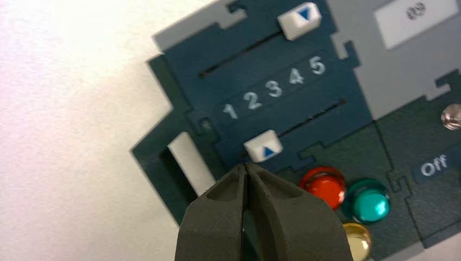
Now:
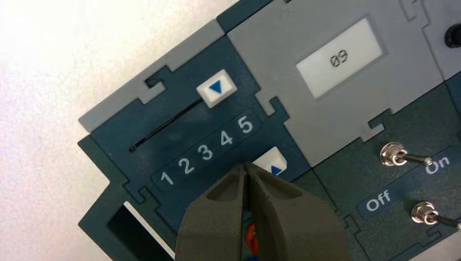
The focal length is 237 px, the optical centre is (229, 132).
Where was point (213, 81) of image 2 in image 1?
[302, 8]
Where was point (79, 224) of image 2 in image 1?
[132, 150]
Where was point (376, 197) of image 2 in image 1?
[432, 161]
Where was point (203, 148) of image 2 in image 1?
[271, 83]
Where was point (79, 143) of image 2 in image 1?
[149, 63]
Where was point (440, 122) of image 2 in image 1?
out of view
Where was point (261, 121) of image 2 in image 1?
[333, 64]
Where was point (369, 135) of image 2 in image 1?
[434, 94]
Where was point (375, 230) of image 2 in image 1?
[426, 197]
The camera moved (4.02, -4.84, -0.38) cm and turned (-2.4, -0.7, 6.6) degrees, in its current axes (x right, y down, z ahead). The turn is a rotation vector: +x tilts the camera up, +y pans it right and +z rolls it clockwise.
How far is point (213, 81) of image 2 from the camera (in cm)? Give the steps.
Same point in image 1: (302, 8)
Lens distortion: small
Corrected for the turn = (302, 8) rotated by (2.4, 0.7, -6.6) degrees = (291, -13)
Disparity in y = -13 - 81 = -94 px
Pixels from centre = -13 - 132 = -145 px
Depth = (focal length × move down - pixels from centre × move ahead) / disparity = (237 × (-4.84) - (-145) × (-0.38)) / (-94) = (-1147.08 - 55.1) / (-94) = -1202.18 / (-94) = 12.8 cm
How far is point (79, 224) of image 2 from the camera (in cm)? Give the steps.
Same point in image 1: (132, 150)
Lens distortion: small
Corrected for the turn = (132, 150) rotated by (2.4, 0.7, -6.6) degrees = (138, 151)
Disparity in y = 151 - 224 = -73 px
Pixels from centre = 151 - 132 = 19 px
Depth = (focal length × move down - pixels from centre × move ahead) / disparity = (237 × (-4.84) - 19 × (-0.38)) / (-73) = (-1147.08 - (-7.22)) / (-73) = -1139.86 / (-73) = 15.6 cm
